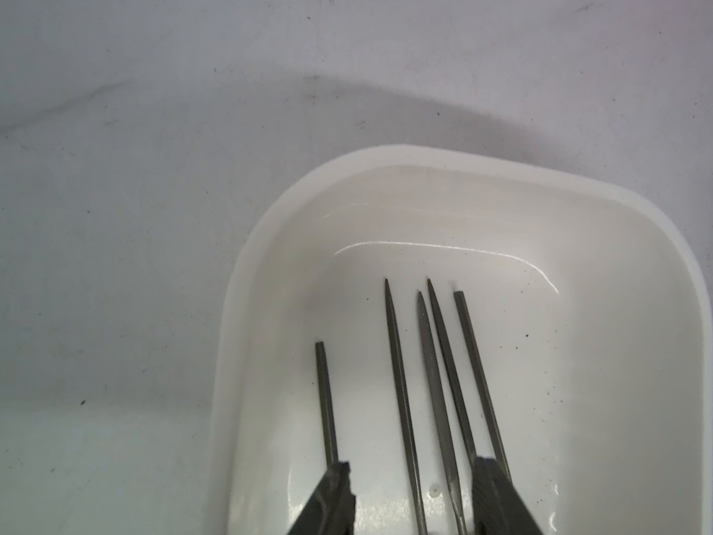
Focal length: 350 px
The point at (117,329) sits 15 cm from the camera.
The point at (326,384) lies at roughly 16 cm from the camera.
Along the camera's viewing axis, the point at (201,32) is 16 cm out.
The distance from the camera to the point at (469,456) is 16 cm.
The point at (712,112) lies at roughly 20 cm from the camera.
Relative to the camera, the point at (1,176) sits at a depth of 14 cm.
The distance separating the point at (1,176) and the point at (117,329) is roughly 6 cm.
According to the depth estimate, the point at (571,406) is 18 cm from the camera.
